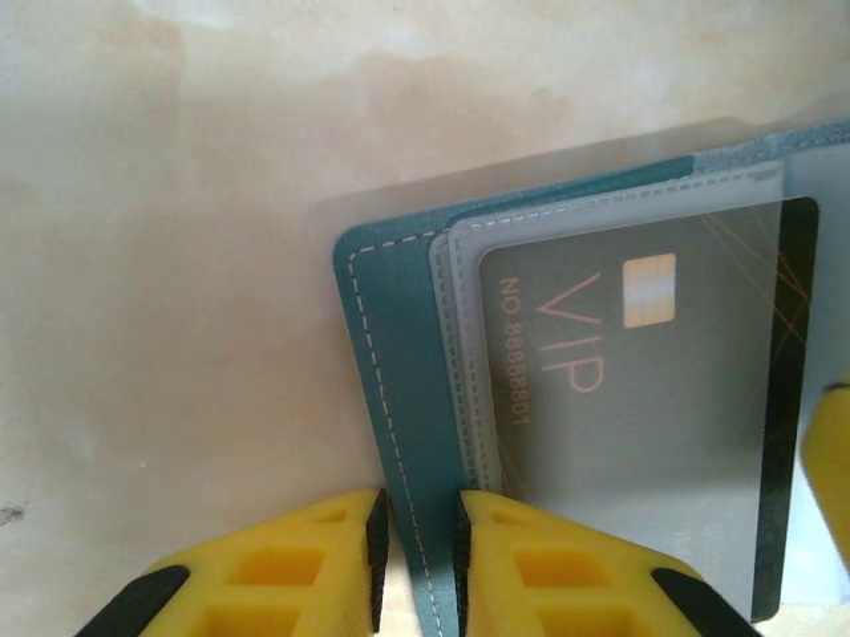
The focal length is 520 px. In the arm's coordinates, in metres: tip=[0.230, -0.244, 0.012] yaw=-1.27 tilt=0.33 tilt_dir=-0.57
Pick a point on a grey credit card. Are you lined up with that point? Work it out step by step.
Grey credit card: pixel (647, 344)
Spot straight below the gripper: (420, 513)
Error right in the picture ≈ 0.037 m
Error up in the picture ≈ 0.031 m
Picture right, in the arm's axes = (cos(yaw), sin(yaw)) = (cos(-1.27), sin(-1.27)) = (0.296, -0.955)
Picture up, in the arm's axes = (-sin(yaw), cos(yaw)) = (0.955, 0.296)
Move = error right × picture right + error up × picture up = 0.037 × (0.296, -0.955) + 0.031 × (0.955, 0.296) = (0.041, -0.026) m
Target = tip + move = (0.230, -0.244) + (0.041, -0.026) = (0.271, -0.270) m
Distance to move = √(0.041² + (-0.026)²) = 0.049 m
Lined up (within 0.02 m)? 0.049 ≥ 0.02, so no
